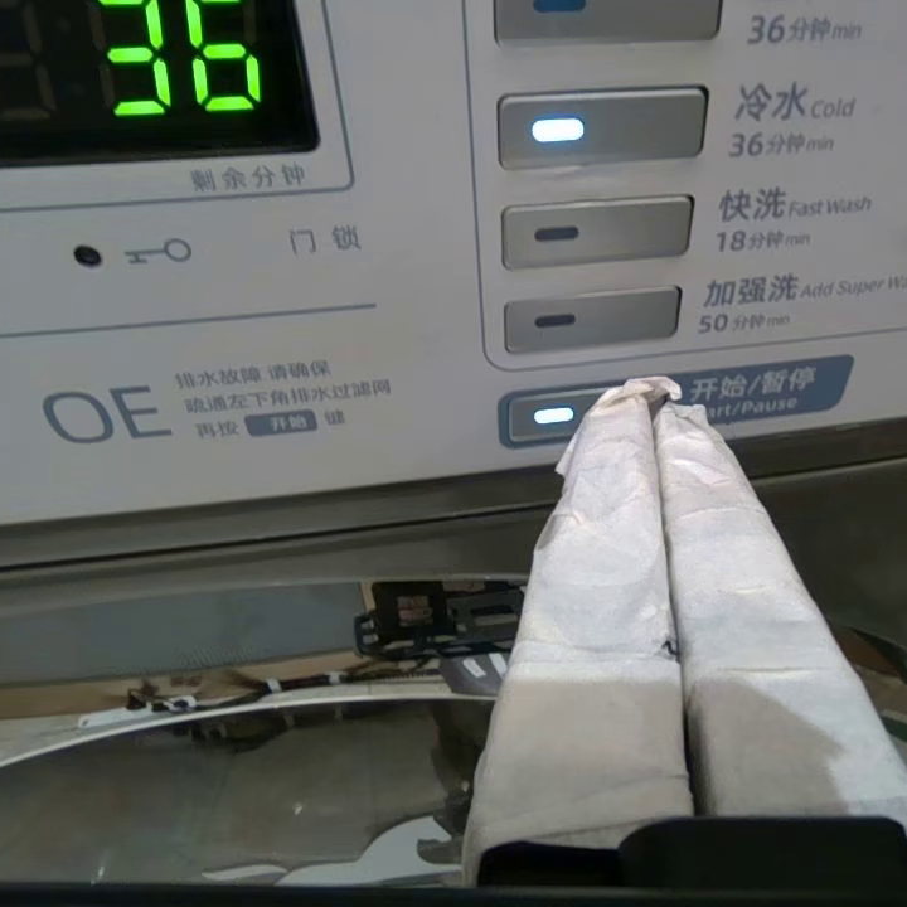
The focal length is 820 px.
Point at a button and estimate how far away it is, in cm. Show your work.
Pixel: (582, 127)
Edge pixels: (499, 132), (703, 122)
Apparent size = √((703 − 499)² + (132 − 122)²) = 204 px
Real size ≈ 2.5 cm
Distance from the camera = focal length × real size / apparent size = 820 × 2.5 / 204 = 10.0 cm
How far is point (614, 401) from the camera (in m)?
0.129
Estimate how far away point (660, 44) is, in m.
0.094
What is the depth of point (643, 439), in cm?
11.7
